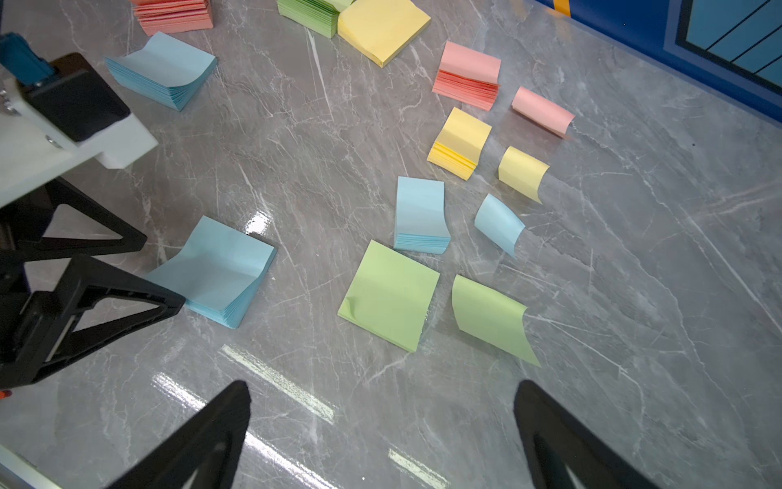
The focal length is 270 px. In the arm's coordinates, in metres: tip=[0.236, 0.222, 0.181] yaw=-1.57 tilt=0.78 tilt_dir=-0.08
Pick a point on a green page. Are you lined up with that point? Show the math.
Green page: pixel (389, 294)
Spot straight below the gripper: (369, 357)
Offset right in the picture ≈ 0.018 m
Offset up in the picture ≈ 0.054 m
Picture right, in the arm's axes = (cos(yaw), sin(yaw)) = (cos(-1.57), sin(-1.57)) = (0.001, -1.000)
Picture up, in the arm's axes = (-sin(yaw), cos(yaw)) = (1.000, 0.001)
Move = offset right × picture right + offset up × picture up = 0.018 × (0.001, -1.000) + 0.054 × (1.000, 0.001) = (0.054, -0.018) m
New position = tip + move = (0.236, 0.222) + (0.054, -0.018) = (0.290, 0.204) m
Distance to move = √(0.054² + (-0.018)²) = 0.057 m
Lined up (within 0.02 m)? 0.057 ≥ 0.02, so no
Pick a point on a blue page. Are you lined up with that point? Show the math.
Blue page: pixel (498, 223)
Spot straight below the gripper: (369, 357)
Offset right in the picture ≈ 0.138 m
Offset up in the picture ≈ 0.129 m
Picture right, in the arm's axes = (cos(yaw), sin(yaw)) = (cos(-1.57), sin(-1.57)) = (0.001, -1.000)
Picture up, in the arm's axes = (-sin(yaw), cos(yaw)) = (1.000, 0.001)
Move = offset right × picture right + offset up × picture up = 0.138 × (0.001, -1.000) + 0.129 × (1.000, 0.001) = (0.129, -0.138) m
New position = tip + move = (0.236, 0.222) + (0.129, -0.138) = (0.365, 0.084) m
Distance to move = √(0.129² + (-0.138)²) = 0.189 m
Lined up (within 0.02 m)? 0.189 ≥ 0.02, so no
